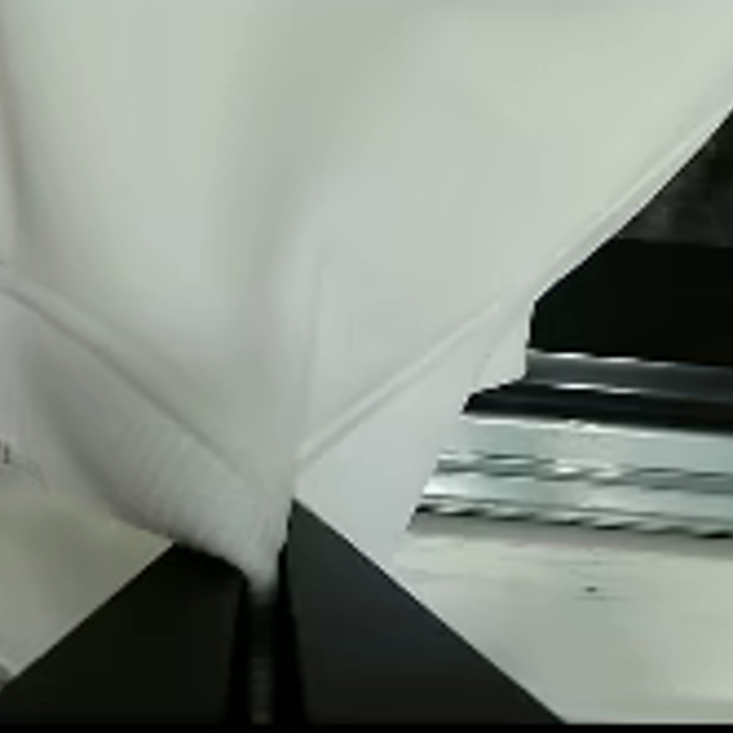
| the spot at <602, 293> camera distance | 35 centimetres |
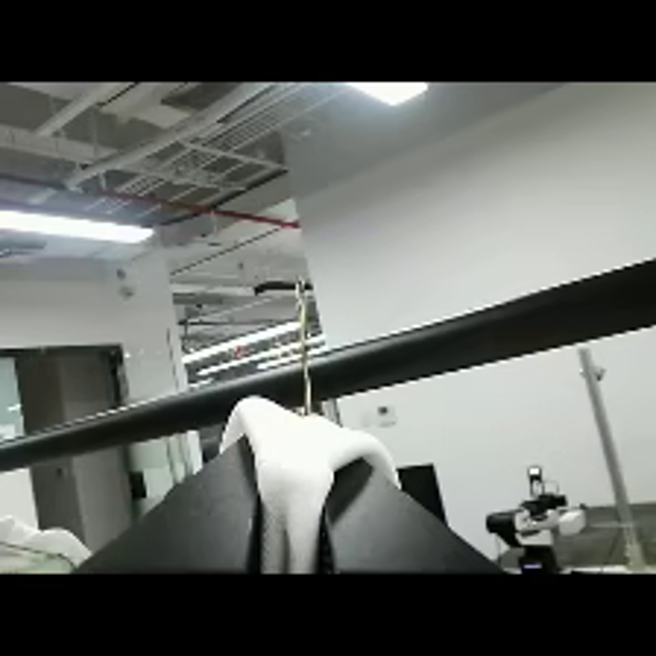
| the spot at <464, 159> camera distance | 375 centimetres |
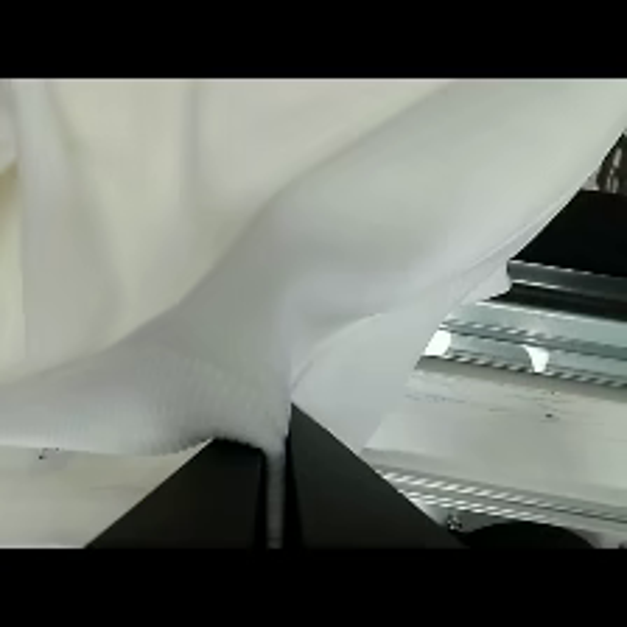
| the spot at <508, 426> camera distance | 38 centimetres |
